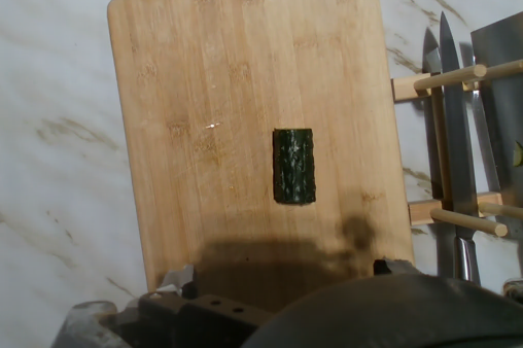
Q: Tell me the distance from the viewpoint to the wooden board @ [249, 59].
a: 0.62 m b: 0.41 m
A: b
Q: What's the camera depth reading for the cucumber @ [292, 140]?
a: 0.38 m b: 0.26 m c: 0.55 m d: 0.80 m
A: a
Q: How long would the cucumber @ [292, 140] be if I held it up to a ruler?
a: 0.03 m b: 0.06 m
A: b
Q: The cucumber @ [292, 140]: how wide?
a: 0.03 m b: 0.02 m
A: a
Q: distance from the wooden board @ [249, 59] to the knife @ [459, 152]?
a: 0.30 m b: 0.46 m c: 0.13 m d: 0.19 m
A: d
